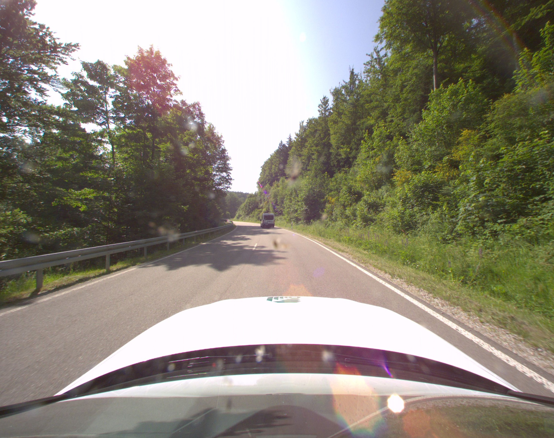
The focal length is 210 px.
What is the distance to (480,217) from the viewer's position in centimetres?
856

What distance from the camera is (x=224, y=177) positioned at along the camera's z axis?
169 feet

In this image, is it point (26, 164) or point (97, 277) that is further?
point (26, 164)

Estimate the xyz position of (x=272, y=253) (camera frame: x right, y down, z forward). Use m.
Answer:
(-0.37, 1.57, 9.30)

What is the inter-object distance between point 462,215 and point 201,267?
10.3 meters

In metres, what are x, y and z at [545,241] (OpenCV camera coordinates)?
(6.81, 0.60, 5.33)

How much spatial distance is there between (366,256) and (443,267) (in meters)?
2.32

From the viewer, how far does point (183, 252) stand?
10022 millimetres

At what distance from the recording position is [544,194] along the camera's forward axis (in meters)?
6.80

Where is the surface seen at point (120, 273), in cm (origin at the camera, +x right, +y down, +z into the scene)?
(-486, 166, 630)

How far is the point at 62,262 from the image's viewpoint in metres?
5.38

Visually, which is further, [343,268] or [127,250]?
[127,250]

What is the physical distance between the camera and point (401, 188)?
13.3 metres

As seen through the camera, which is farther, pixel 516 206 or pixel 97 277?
pixel 516 206

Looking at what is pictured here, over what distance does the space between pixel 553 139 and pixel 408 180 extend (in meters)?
6.23

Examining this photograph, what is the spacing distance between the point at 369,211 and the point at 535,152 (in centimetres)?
1054

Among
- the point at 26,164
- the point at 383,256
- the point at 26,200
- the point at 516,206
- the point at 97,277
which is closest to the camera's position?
the point at 97,277

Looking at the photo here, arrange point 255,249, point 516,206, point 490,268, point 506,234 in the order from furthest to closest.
1. point 255,249
2. point 516,206
3. point 506,234
4. point 490,268

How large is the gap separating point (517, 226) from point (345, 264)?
5.66 meters

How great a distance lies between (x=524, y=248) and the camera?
5.96 m

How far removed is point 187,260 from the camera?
7873 mm

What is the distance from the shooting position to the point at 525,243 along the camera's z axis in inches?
242

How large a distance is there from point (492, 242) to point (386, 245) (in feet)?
12.3
